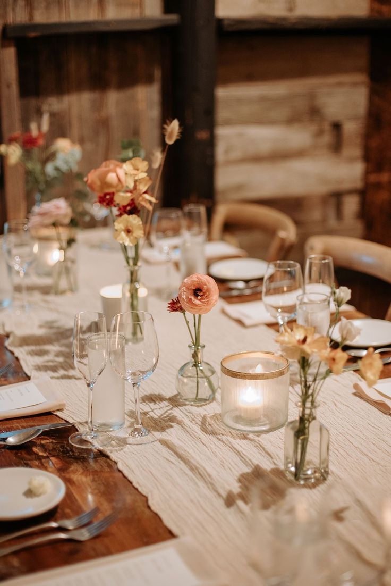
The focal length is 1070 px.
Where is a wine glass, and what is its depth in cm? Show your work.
Position in the image: (90, 368)
Endpoints: (90, 311), (90, 447)
Size in pixels = 447 - 311 = 136 px
Real size ≈ 19.7 cm
Depth = focal length · real size / size in pixels = 1070 · 19.7 / 136 = 155.0 cm
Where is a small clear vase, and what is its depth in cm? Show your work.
Position in the image: (306, 447)
Endpoints: (304, 403), (306, 483)
Size in pixels = √((306 - 304)² + (483 - 403)²) = 80 px
Real size ≈ 10.7 cm
Depth = focal length · real size / size in pixels = 1070 · 10.7 / 80 = 143.1 cm
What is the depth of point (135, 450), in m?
1.52
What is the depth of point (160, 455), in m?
1.51
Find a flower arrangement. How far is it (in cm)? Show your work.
Position in the image: (317, 371)
Endpoints: (293, 477), (342, 287)
Size in pixels = √((342 - 293)² + (477 - 287)²) = 196 px
Real size ≈ 25.3 cm
Depth = focal length · real size / size in pixels = 1070 · 25.3 / 196 = 138.1 cm
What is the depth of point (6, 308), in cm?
220.9
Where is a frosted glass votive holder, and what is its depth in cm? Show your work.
Position in the image: (254, 391)
Endpoints: (254, 432), (255, 351)
Size in pixels = √((255 - 254)² + (432 - 351)²) = 81 px
Real size ≈ 11.9 cm
Depth = focal length · real size / size in pixels = 1070 · 11.9 / 81 = 157.2 cm
